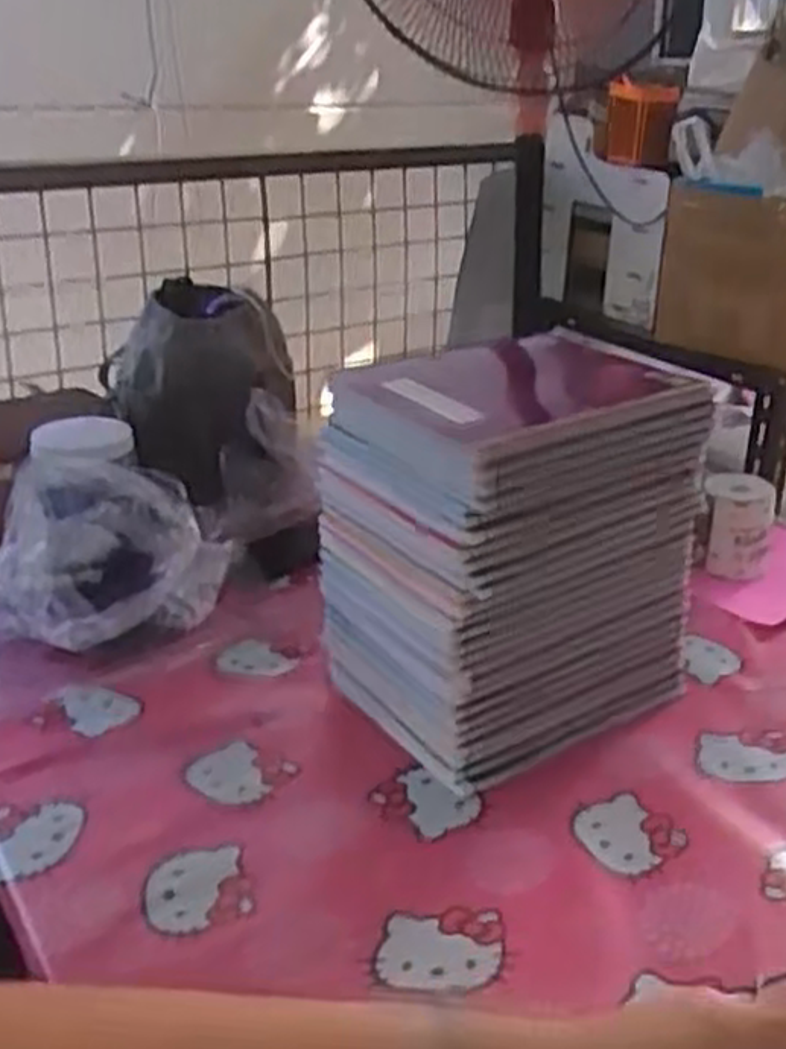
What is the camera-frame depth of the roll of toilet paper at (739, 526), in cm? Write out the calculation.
Opposite edges: (741, 473), (738, 581)
Real size across the line of sight ≈ 11.9 cm
Apparent size = √((741 − 738)² + (581 − 473)²) = 108 px
Focal length ≈ 1090 px
Distance from the camera = focal length × real size ÷ apparent size = 1090 × 11.9 ÷ 108 = 120.1 cm
